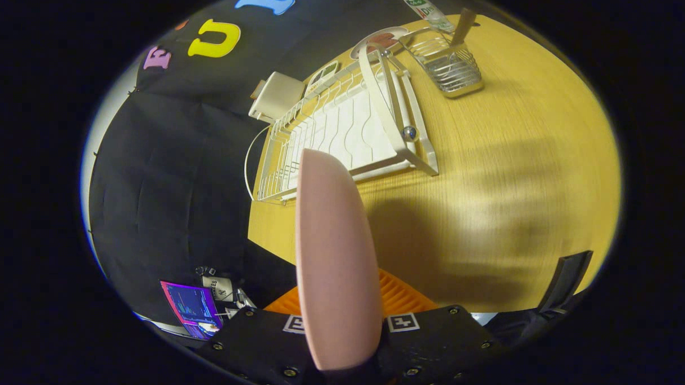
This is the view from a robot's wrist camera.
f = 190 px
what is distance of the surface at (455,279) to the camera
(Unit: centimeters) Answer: In camera coordinates, the surface at (455,279) has a depth of 16.1 cm.
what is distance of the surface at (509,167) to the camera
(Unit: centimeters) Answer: In camera coordinates, the surface at (509,167) has a depth of 13.9 cm.
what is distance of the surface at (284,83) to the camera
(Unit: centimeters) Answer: In camera coordinates, the surface at (284,83) has a depth of 55.3 cm.
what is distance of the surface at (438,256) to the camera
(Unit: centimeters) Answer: In camera coordinates, the surface at (438,256) has a depth of 18.6 cm.
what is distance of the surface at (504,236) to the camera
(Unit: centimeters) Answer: In camera coordinates, the surface at (504,236) has a depth of 13.2 cm.
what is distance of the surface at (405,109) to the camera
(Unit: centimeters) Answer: In camera coordinates, the surface at (405,109) has a depth of 23.6 cm.
